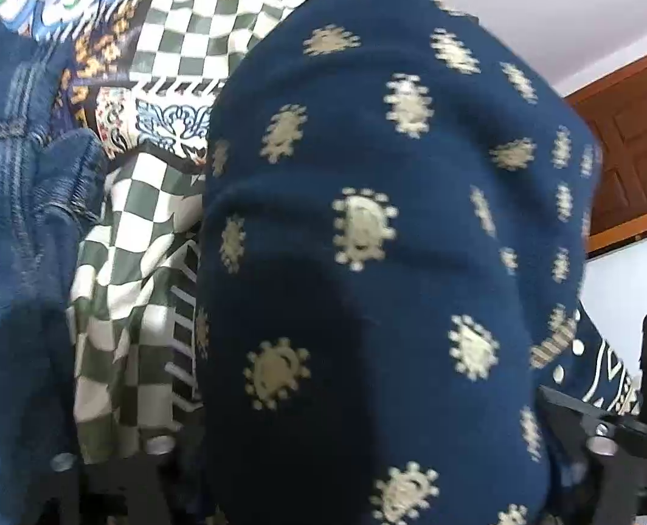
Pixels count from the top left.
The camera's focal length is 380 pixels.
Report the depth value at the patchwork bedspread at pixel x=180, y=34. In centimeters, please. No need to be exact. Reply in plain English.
From where the picture was taken, the patchwork bedspread at pixel x=180, y=34 is about 17 cm away.

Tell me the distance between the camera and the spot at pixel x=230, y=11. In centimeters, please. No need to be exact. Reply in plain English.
Seen from the camera, the spot at pixel x=230, y=11 lies at a depth of 18 cm.

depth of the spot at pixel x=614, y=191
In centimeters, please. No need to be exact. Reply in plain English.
Looking through the camera, the spot at pixel x=614, y=191 is about 139 cm away.

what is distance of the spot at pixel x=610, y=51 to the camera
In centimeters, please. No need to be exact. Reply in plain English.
The camera is separated from the spot at pixel x=610, y=51 by 129 cm.

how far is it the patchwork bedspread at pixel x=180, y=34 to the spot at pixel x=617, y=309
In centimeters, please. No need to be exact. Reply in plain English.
The real-world distance between the patchwork bedspread at pixel x=180, y=34 and the spot at pixel x=617, y=309 is approximately 131 cm.

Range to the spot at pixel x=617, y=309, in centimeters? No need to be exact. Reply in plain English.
The spot at pixel x=617, y=309 has a depth from the camera of 93 cm.

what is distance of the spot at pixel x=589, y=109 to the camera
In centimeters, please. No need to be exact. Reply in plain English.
In this image, the depth of the spot at pixel x=589, y=109 is roughly 147 cm.

